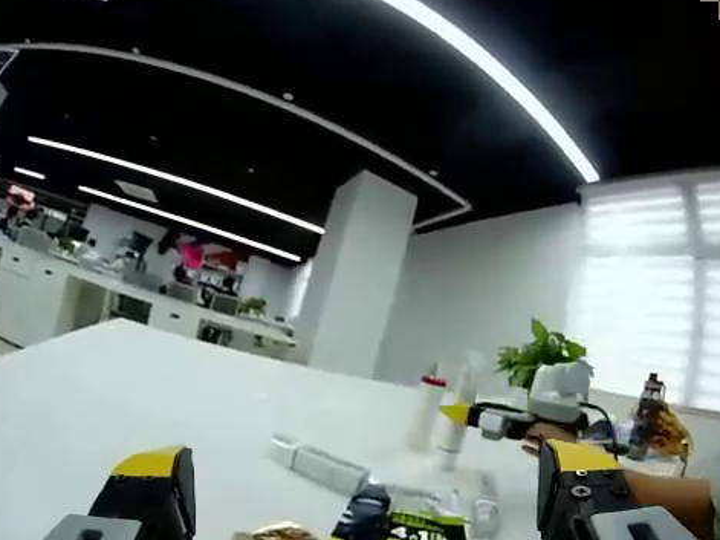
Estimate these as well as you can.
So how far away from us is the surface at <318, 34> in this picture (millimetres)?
I'd say 1960 millimetres.

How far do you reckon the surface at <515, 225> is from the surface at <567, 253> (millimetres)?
That's roughly 740 millimetres.

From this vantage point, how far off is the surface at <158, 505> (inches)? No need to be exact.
2 inches.

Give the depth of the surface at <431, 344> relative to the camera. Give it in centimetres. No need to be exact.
It's 346 centimetres away.

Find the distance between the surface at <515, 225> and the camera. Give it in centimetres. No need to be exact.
313 centimetres, roughly.

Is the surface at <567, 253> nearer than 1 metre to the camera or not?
No.

